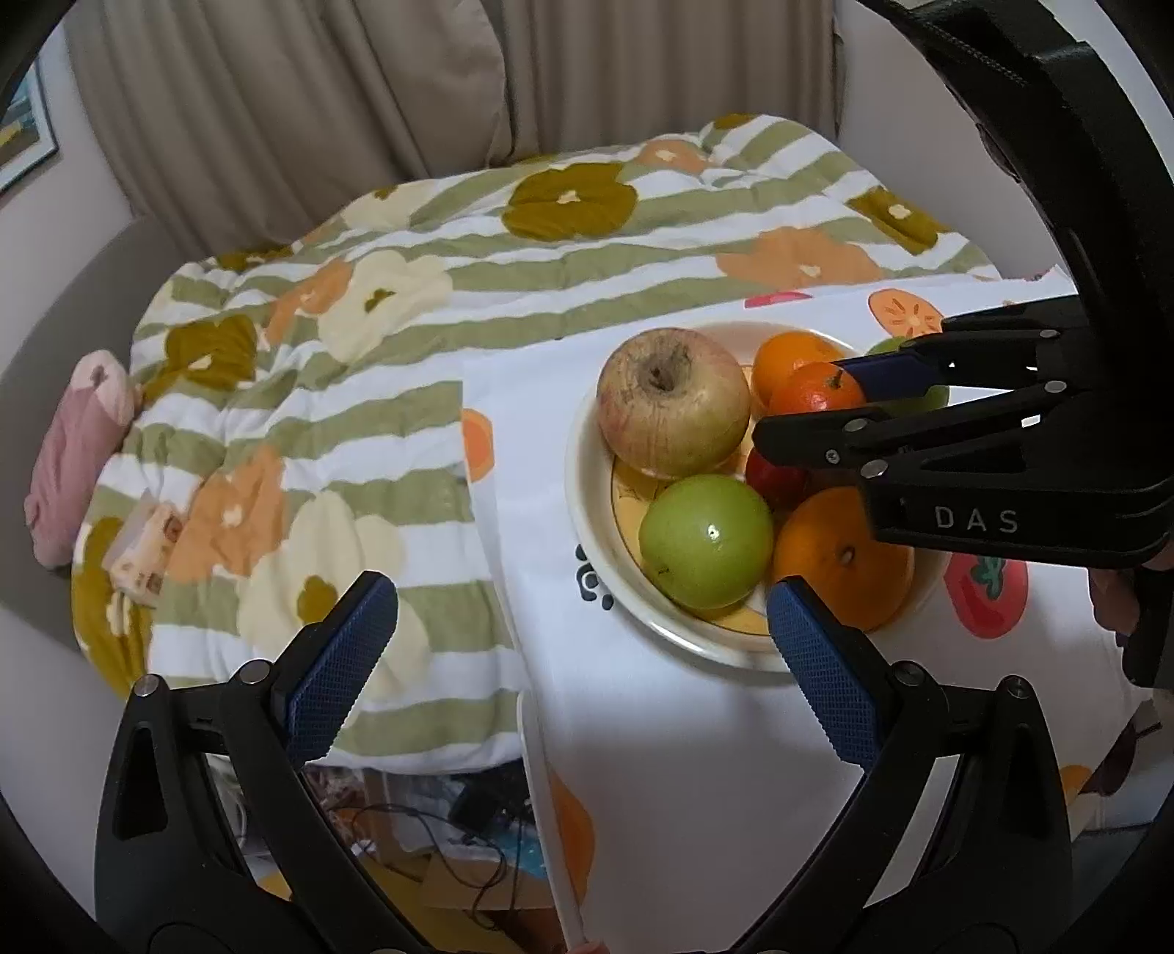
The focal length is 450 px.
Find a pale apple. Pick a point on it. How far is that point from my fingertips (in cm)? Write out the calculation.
Where the fingertips would meet: pixel (583, 567), depth ≈ 13.1 cm
Pale apple: pixel (674, 395), depth ≈ 18.4 cm
Forward = object depth - fingertip depth = 18.4 - 13.1 = 5.3 cm
Right of the fingertips ≈ 3.8 cm
Down from the fingertips ≈ -5.7 cm
Total distance = √(forward² + right² + down²) = √(5.3² + 3.8² + (-5.7)²) = 8.7 cm
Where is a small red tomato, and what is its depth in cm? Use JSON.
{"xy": [780, 485], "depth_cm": 17.4}
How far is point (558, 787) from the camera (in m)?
0.148
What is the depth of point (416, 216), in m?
0.902
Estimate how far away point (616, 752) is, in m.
0.158
